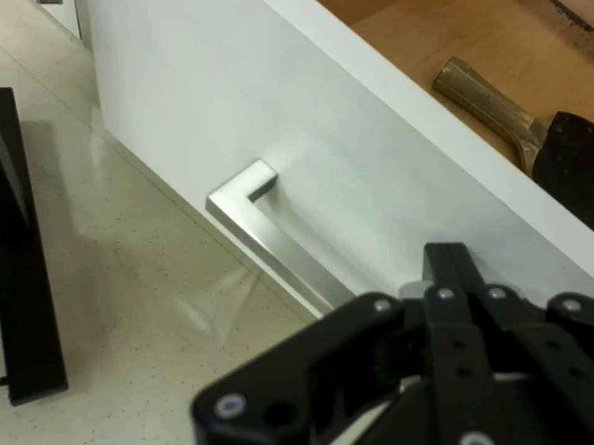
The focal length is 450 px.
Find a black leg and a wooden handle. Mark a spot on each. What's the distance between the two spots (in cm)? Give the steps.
Black leg: pixel (23, 297), depth ≈ 76.1 cm
Wooden handle: pixel (490, 105), depth ≈ 36.4 cm
Difference across the image ≈ 70.3 cm
Depth difference = 76.1 - 36.4 = 39.7 cm
Distance = √(difference across the image² + depth difference²) = √(70.3² + 39.7²) = 80.7 cm
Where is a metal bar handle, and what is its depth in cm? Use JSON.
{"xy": [283, 247], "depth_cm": 19.1}
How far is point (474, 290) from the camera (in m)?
0.131
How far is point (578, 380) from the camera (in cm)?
8.6
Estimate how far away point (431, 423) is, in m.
0.082
